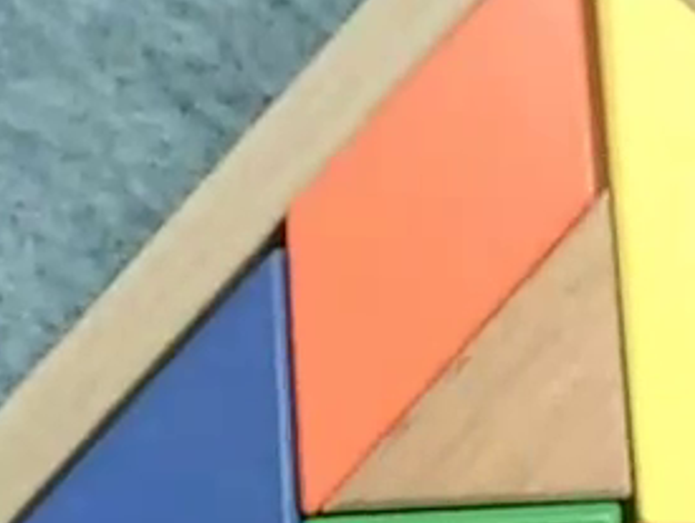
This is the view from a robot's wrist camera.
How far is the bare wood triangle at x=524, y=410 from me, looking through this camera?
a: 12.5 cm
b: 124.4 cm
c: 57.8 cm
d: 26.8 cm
a
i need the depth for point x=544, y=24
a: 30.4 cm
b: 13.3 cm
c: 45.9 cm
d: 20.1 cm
b
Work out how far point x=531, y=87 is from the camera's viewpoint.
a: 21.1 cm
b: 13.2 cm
b
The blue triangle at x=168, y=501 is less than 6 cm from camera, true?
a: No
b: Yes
a
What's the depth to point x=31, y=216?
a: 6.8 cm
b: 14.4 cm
b
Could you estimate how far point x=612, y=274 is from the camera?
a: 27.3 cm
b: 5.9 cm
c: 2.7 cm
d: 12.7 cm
d
